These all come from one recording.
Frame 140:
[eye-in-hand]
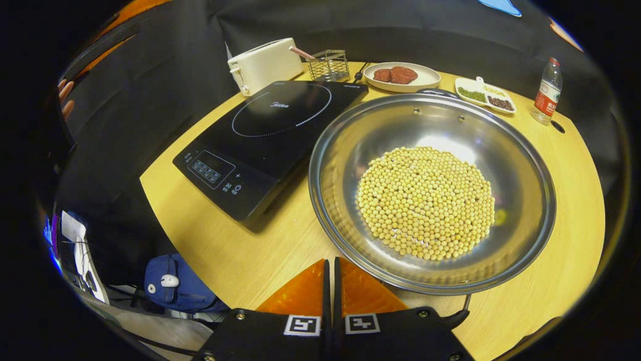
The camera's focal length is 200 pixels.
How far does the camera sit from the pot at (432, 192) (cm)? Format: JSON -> {"answer_cm": 21}
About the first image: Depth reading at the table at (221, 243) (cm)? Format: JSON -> {"answer_cm": 23}
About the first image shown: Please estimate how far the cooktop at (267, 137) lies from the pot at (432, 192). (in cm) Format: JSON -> {"answer_cm": 24}
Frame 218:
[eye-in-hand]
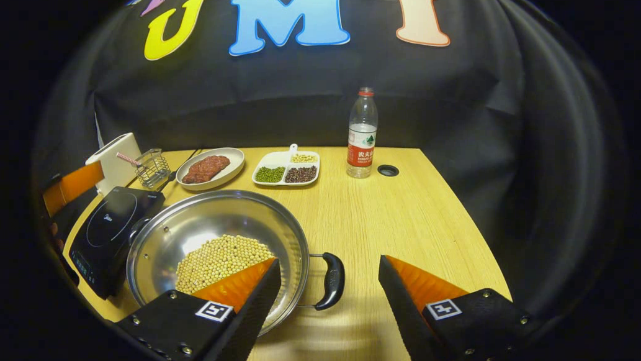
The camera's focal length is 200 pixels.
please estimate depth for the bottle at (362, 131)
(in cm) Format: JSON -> {"answer_cm": 40}
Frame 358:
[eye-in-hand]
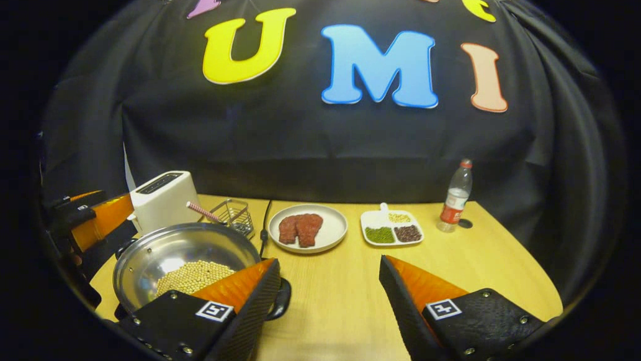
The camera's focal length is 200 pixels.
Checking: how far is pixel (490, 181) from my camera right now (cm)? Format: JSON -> {"answer_cm": 55}
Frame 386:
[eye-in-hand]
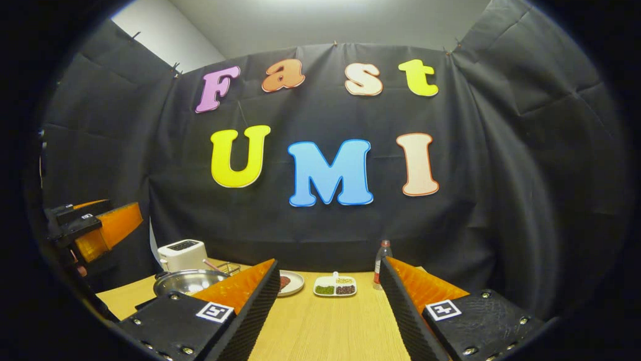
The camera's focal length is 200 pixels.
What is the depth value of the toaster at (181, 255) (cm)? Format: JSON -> {"answer_cm": 59}
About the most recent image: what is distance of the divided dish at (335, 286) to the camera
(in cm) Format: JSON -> {"answer_cm": 65}
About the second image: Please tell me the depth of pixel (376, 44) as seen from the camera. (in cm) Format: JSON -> {"answer_cm": 40}
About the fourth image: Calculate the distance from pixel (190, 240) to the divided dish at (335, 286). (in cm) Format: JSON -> {"answer_cm": 68}
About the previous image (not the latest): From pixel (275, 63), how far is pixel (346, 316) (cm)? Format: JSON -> {"answer_cm": 73}
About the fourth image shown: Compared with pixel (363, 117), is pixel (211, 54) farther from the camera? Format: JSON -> {"answer": true}
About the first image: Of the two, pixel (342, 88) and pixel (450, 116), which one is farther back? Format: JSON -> {"answer": "pixel (342, 88)"}
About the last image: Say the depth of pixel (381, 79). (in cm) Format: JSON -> {"answer_cm": 86}
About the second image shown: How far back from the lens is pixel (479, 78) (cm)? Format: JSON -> {"answer_cm": 38}
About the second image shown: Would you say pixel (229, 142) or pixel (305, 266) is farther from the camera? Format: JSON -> {"answer": "pixel (229, 142)"}
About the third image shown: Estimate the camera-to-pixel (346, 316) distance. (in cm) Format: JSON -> {"answer_cm": 27}
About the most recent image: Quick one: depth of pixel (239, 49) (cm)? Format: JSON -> {"answer_cm": 203}
